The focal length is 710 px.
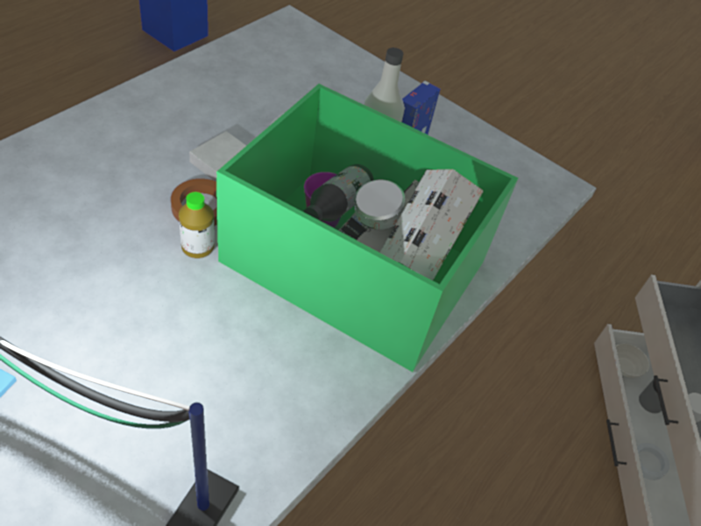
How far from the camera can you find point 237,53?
5.570ft

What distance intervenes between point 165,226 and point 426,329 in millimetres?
540

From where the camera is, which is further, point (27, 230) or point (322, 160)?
point (322, 160)

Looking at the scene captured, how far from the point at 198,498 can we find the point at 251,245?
424mm

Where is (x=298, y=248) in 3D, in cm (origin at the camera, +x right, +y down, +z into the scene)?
(-8.3, -2.3, 112.9)

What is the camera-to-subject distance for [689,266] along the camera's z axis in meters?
2.629

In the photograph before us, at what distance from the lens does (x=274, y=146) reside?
123.6 cm

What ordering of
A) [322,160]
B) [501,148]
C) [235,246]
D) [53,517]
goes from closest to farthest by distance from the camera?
[53,517] → [235,246] → [322,160] → [501,148]

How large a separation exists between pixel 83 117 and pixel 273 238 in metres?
0.606

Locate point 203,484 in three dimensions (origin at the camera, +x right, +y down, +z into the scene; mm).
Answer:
(-188, 283, 910)

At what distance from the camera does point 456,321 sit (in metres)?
1.262

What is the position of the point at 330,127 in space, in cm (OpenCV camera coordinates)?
(-3.7, -25.5, 133.6)

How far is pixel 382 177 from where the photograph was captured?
134.8cm

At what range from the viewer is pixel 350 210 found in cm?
140.1

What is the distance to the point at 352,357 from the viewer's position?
3.887 feet

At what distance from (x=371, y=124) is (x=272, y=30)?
644 millimetres

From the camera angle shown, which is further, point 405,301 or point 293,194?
point 293,194

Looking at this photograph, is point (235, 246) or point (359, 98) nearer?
point (235, 246)

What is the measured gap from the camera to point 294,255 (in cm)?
114.6

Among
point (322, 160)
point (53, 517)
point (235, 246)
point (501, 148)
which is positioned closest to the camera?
point (53, 517)

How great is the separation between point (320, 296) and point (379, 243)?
0.133 metres

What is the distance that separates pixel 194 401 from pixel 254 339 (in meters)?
0.145

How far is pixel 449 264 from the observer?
1.343m
